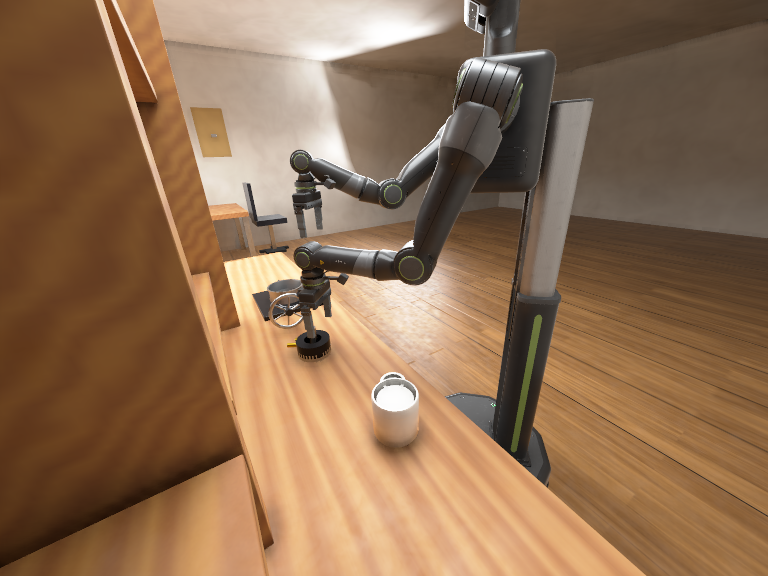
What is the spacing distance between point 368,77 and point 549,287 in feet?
19.450

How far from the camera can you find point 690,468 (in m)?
1.282

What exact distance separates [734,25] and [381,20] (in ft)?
16.489

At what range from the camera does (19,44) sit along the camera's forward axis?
0.606 feet

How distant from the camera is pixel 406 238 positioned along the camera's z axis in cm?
526.7

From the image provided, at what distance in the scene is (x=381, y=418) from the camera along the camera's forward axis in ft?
1.846

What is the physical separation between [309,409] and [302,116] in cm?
543.8

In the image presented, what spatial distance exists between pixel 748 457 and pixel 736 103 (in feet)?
19.228

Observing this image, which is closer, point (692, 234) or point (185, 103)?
point (185, 103)

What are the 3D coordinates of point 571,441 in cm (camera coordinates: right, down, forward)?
(91.3, 74.7, 142.5)

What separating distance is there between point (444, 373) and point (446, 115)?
248.68 inches

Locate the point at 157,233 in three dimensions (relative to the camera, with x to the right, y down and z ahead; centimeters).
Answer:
(-19.4, -4.7, 25.1)

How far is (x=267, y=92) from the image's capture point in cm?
457.2

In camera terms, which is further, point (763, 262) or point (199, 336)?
point (763, 262)

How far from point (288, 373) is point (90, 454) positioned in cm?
53.6

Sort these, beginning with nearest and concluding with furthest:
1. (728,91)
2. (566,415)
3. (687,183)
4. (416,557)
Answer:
(416,557) < (566,415) < (728,91) < (687,183)

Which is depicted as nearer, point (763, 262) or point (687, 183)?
point (763, 262)

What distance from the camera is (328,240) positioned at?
536.0 centimetres

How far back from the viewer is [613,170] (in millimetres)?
5799

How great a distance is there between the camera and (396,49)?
447.6cm

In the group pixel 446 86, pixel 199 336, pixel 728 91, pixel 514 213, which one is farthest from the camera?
pixel 514 213

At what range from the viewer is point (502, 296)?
2.931 m

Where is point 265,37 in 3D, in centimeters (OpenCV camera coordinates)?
(-156.4, -330.7, 386.5)
